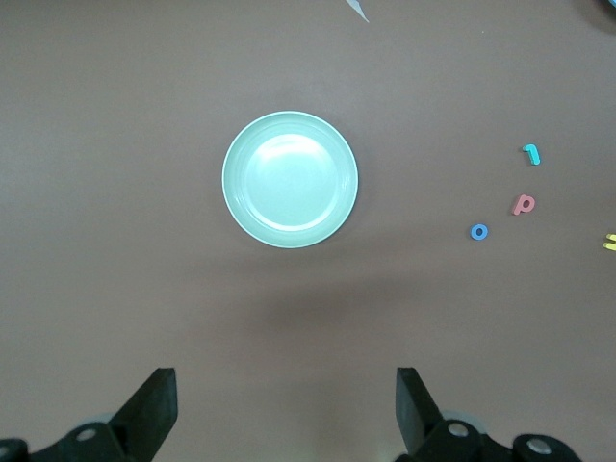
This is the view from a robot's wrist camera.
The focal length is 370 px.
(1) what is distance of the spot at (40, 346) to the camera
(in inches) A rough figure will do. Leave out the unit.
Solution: 25
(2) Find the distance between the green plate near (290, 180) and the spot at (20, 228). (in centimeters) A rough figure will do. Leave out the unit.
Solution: 44
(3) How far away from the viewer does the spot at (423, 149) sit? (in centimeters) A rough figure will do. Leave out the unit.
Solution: 55
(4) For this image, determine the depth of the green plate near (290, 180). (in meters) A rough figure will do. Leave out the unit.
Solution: 0.56
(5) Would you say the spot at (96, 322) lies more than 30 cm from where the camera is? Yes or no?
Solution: Yes
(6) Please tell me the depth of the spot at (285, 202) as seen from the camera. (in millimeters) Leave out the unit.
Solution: 564
